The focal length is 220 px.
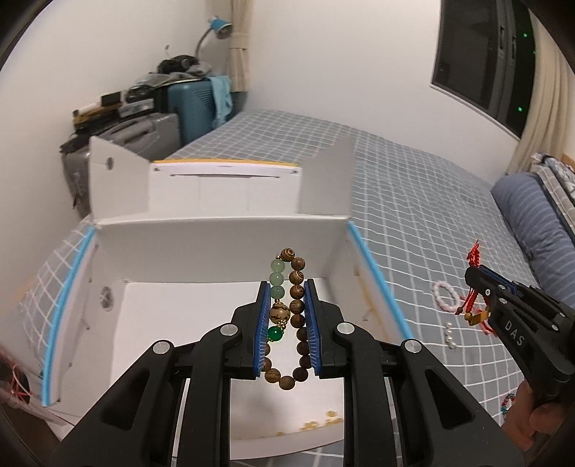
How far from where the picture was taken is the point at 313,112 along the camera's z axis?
103.8 centimetres

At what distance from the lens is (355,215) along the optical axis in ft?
1.69

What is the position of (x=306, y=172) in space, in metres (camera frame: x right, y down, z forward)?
(0.044, -0.135, 0.462)

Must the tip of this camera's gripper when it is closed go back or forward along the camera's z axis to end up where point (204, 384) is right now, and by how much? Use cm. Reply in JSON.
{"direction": "back", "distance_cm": 8.3}

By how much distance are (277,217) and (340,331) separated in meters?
0.19

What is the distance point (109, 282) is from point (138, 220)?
4.25 inches

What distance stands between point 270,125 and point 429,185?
76.1cm

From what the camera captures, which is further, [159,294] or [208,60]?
[208,60]

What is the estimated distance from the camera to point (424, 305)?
322mm

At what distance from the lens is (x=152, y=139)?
0.62m

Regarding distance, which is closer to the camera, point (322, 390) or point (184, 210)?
point (322, 390)

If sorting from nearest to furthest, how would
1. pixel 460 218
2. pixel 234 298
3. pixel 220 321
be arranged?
pixel 220 321 → pixel 234 298 → pixel 460 218

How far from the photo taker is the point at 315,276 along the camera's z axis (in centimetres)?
33.9

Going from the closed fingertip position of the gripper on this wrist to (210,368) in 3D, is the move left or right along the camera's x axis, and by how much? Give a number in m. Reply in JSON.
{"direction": "left", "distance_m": 0.022}

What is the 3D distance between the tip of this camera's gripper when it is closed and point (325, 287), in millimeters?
217

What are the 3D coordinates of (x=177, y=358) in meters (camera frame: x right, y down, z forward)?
(-0.038, 0.044, 0.063)

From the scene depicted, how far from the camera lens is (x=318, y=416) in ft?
0.62

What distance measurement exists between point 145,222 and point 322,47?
114.7 centimetres

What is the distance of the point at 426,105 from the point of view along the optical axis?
819 mm

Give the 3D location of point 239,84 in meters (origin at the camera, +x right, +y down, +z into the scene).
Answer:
(-0.235, -0.760, 0.906)

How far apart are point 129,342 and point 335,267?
1.020 feet

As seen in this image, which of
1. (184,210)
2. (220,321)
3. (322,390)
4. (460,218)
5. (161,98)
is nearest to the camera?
(322,390)

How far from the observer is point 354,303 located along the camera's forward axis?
25.9cm

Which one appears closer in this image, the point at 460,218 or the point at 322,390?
the point at 322,390

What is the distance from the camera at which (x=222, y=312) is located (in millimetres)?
278

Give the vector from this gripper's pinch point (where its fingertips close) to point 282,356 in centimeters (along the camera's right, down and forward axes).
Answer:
(-0.4, 11.5, 11.3)

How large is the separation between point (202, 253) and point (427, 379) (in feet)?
0.88
